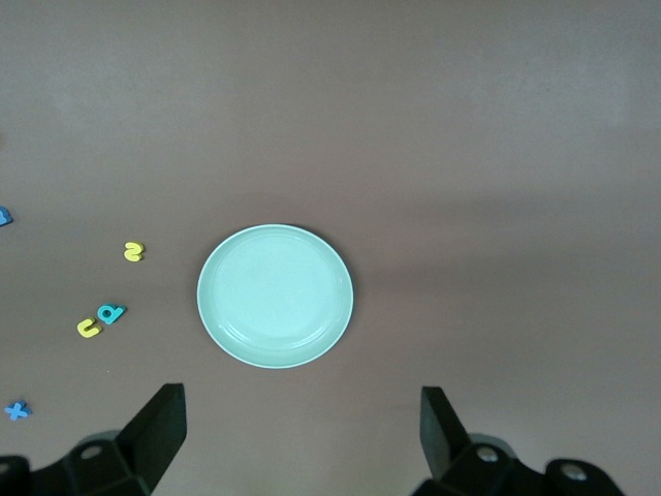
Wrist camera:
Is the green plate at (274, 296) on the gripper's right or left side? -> left
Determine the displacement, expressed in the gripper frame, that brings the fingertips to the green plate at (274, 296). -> left 6.4 cm / down 4.4 cm / forward 36.6 cm
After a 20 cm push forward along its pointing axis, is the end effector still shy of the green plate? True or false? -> true
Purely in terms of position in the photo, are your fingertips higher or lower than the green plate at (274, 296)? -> lower
